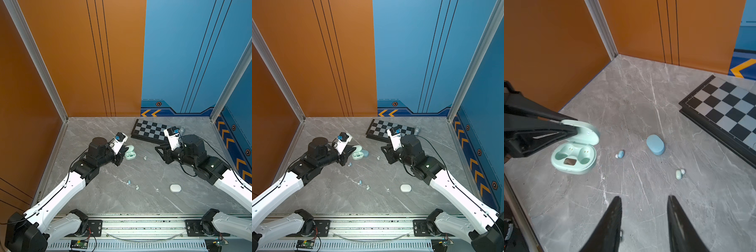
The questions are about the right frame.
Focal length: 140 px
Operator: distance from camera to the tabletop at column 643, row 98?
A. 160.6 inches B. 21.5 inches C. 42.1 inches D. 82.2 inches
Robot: B
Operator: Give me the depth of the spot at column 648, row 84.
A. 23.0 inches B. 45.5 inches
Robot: A
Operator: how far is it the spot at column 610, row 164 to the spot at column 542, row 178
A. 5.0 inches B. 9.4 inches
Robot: B
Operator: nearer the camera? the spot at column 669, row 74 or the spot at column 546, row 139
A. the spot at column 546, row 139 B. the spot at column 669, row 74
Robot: A
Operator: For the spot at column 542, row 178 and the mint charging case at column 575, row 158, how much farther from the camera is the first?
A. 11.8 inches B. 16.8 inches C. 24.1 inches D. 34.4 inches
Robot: A
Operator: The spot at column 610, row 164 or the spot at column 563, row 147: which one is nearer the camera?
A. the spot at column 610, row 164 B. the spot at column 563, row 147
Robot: B
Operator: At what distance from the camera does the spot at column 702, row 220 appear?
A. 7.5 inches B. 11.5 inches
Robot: B
